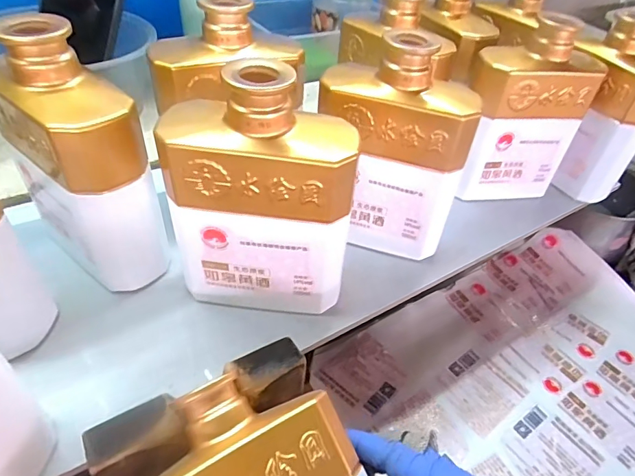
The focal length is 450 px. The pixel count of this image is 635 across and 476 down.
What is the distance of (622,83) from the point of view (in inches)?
15.21

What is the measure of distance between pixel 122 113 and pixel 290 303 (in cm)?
15.8

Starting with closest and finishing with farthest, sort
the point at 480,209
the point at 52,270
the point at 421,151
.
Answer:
1. the point at 421,151
2. the point at 52,270
3. the point at 480,209

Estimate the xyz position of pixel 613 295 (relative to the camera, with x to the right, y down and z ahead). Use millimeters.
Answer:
(350, 68, 506)

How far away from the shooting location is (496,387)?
422 millimetres

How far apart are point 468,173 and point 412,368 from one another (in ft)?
0.647

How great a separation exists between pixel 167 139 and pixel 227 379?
13.2 centimetres

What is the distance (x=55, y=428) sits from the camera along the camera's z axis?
0.258 m

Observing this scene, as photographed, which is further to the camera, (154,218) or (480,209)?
(480,209)

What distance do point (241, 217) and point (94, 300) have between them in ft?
0.456

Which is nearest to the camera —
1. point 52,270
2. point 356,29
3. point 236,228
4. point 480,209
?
point 236,228

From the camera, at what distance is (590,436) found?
38.8cm

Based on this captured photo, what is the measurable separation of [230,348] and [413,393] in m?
0.197

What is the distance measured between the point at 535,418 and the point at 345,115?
1.057 feet

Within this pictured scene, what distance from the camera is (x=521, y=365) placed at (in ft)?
1.448

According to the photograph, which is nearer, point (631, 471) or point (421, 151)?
point (421, 151)

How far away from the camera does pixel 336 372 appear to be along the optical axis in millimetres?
423

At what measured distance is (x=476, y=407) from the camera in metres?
0.404

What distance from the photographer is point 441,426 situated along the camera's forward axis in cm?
38.9

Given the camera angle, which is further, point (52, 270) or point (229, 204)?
point (52, 270)

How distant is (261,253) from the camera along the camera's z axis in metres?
0.286

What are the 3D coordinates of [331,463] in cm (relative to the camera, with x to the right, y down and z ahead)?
(0.8, 11.4, 22.6)

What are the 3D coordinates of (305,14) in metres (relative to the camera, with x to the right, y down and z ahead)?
(-0.016, -0.316, 0.631)
